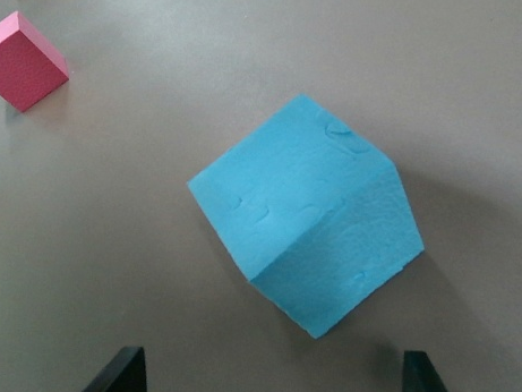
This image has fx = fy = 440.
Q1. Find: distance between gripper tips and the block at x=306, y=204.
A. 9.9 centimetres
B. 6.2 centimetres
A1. B

